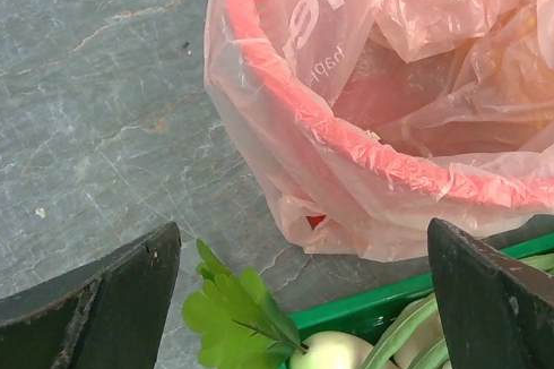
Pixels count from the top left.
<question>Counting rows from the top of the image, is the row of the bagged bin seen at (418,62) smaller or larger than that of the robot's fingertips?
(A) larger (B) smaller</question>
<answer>(B) smaller</answer>
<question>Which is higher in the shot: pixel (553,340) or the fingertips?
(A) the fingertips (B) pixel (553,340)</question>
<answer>(A) the fingertips</answer>
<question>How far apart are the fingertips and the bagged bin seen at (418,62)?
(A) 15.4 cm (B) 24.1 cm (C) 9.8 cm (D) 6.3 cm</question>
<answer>(B) 24.1 cm</answer>
